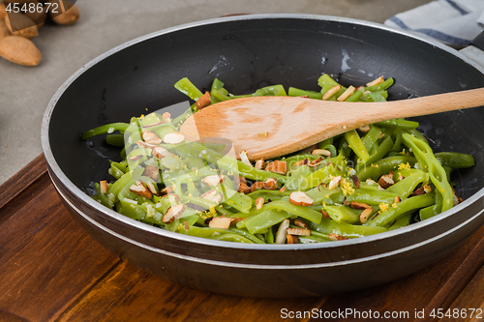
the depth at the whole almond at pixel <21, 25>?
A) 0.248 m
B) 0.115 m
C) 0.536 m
C)

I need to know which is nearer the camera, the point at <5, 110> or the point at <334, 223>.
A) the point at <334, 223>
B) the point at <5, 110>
A)

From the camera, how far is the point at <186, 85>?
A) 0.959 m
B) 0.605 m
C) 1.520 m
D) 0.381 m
D)

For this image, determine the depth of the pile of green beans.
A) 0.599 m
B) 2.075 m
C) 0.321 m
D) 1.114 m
C)

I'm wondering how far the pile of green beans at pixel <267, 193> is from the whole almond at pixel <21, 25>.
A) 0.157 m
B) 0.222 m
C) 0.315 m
C)

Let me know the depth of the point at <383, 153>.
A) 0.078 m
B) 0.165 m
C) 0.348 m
C)

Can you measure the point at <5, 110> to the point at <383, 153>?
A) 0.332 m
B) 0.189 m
A)

